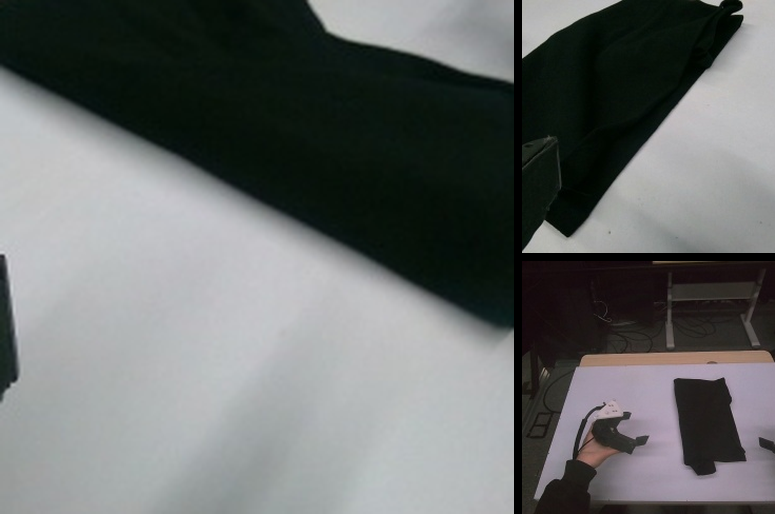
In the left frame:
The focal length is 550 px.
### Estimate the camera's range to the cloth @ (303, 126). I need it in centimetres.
It's 29.3 cm away.

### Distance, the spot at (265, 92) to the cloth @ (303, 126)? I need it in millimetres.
About 35 mm.

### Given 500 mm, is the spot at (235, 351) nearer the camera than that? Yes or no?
Yes.

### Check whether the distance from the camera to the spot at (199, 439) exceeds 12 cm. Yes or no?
Yes.

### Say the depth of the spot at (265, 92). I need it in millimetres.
About 308 mm.

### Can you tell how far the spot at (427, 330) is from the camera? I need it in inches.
Depth: 9.0 in.

